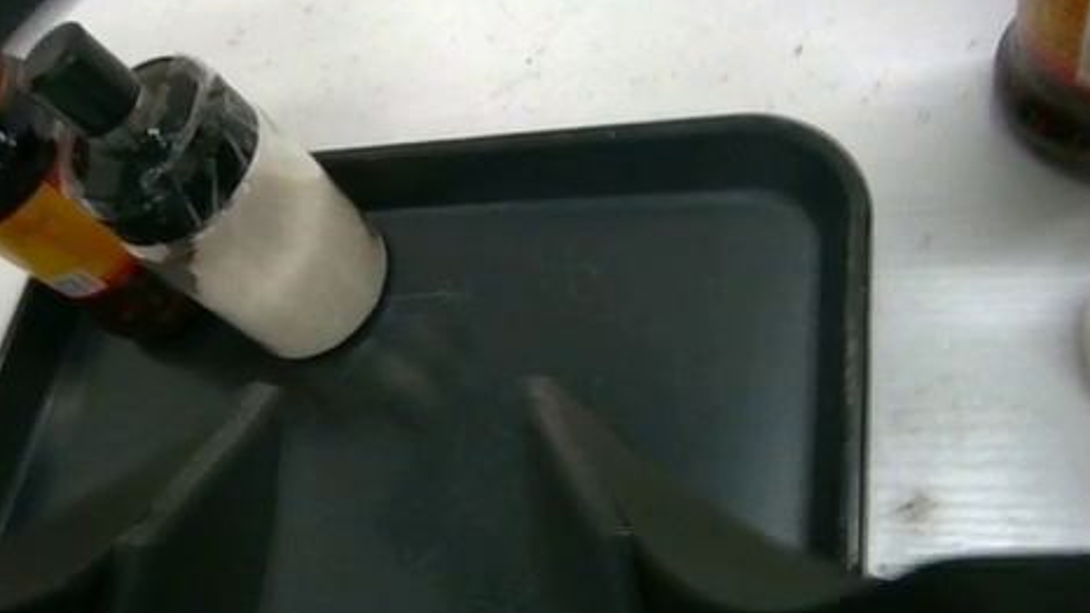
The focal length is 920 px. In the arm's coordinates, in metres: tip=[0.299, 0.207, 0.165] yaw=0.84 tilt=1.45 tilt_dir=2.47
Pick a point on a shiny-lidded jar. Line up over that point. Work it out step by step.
Shiny-lidded jar: pixel (1086, 80)
Going straight down, the gripper lands at: (642, 597)
Gap right in the picture ≈ 0.138 m
Gap up in the picture ≈ 0.098 m
Picture right, in the arm's axes = (cos(yaw), sin(yaw)) = (cos(0.84), sin(0.84)) = (0.667, 0.745)
Picture up, in the arm's axes = (-sin(yaw), cos(yaw)) = (-0.745, 0.667)
Move = gap right × picture right + gap up × picture up = 0.138 × (0.667, 0.745) + 0.098 × (-0.745, 0.667) = (0.019, 0.168) m
Target = tip + move = (0.299, 0.207) + (0.019, 0.168) = (0.318, 0.375) m
Distance to move = √(0.019² + 0.168²) = 0.169 m
Lined up to begin with (within 0.02 m)? 0.169 ≥ 0.02, so no
